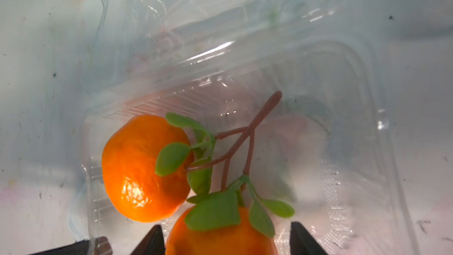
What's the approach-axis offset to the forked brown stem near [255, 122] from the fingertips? 68 mm
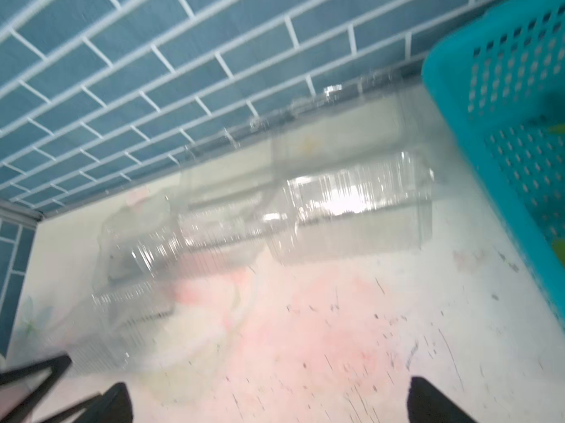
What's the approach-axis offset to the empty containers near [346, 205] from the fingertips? 272 mm
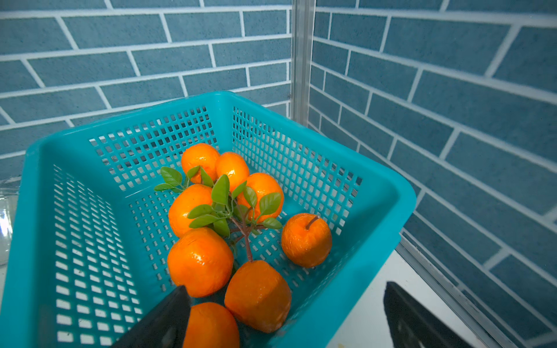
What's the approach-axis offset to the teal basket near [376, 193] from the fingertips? 105 mm
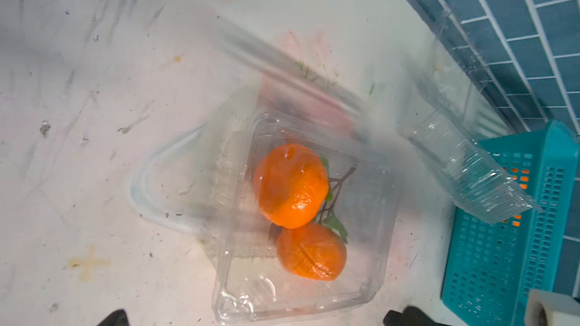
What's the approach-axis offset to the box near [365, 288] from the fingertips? 190 mm
